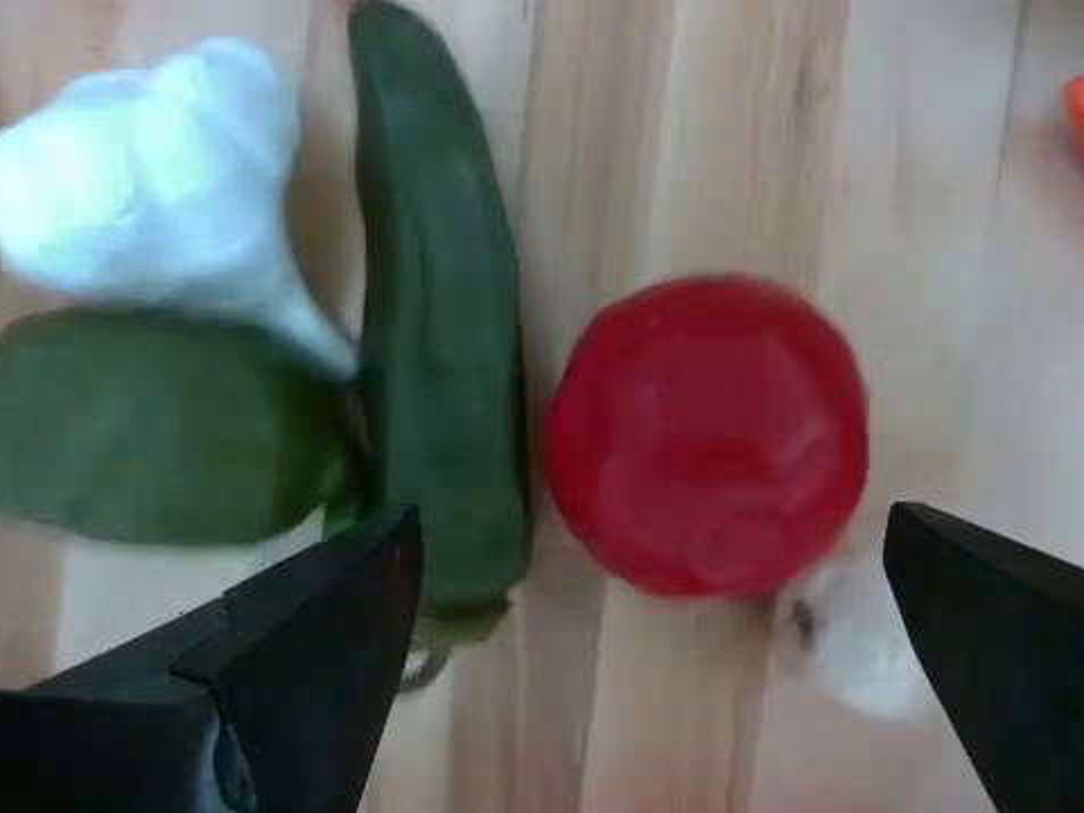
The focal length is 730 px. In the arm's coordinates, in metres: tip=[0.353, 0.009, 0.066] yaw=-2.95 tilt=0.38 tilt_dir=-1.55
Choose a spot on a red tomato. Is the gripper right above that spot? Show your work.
Red tomato: at (705, 434)
Spot straight below the gripper: (637, 524)
Offset right in the picture ~ 0.011 m
Offset up in the picture ~ 0.016 m
Picture right, in the arm's axes = (cos(yaw), sin(yaw)) = (cos(-2.95), sin(-2.95)) = (-0.982, -0.190)
Picture up, in the arm's axes = (-sin(yaw), cos(yaw)) = (0.190, -0.982)
Move = offset right * picture right + offset up * picture up = 0.011 * (-0.982, -0.190) + 0.016 * (0.190, -0.982) = (-0.008, -0.018) m
Target = tip + move = (0.353, 0.009) + (-0.008, -0.018) = (0.345, -0.009) m
Length of the move = sqrt((-0.008)**2 + (-0.018)**2) = 0.01970 m
Lined up (within 0.02 m)? 0.01970 < 0.02, so yes
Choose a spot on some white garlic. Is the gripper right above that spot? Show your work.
White garlic: at (163, 168)
Spot straight below the gripper: (637, 524)
Offset right in the picture ~ -0.083 m
Offset up in the picture ~ 0.063 m
Picture right, in the arm's axes = (cos(yaw), sin(yaw)) = (cos(-2.95), sin(-2.95)) = (-0.982, -0.190)
Picture up, in the arm's axes = (-sin(yaw), cos(yaw)) = (0.190, -0.982)
Move = offset right * picture right + offset up * picture up = -0.083 * (-0.982, -0.190) + 0.063 * (0.190, -0.982) = (0.093, -0.046) m
Target = tip + move = (0.353, 0.009) + (0.093, -0.046) = (0.446, -0.037) m
Length of the move = sqrt(0.093**2 + (-0.046)**2) = 0.104 m
Lined up (within 0.02 m)? 0.104 >= 0.02, so no
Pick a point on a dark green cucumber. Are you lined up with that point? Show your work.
Dark green cucumber: at (441, 317)
Spot straight below the gripper: (637, 524)
Offset right in the picture ~ -0.037 m
Offset up in the picture ~ 0.041 m
Picture right, in the arm's axes = (cos(yaw), sin(yaw)) = (cos(-2.95), sin(-2.95)) = (-0.982, -0.190)
Picture up, in the arm's axes = (-sin(yaw), cos(yaw)) = (0.190, -0.982)
Move = offset right * picture right + offset up * picture up = -0.037 * (-0.982, -0.190) + 0.041 * (0.190, -0.982) = (0.044, -0.033) m
Target = tip + move = (0.353, 0.009) + (0.044, -0.033) = (0.397, -0.024) m
Length of the move = sqrt(0.044**2 + (-0.033)**2) = 0.055 m
Lined up (within 0.02 m)? 0.055 >= 0.02, so no
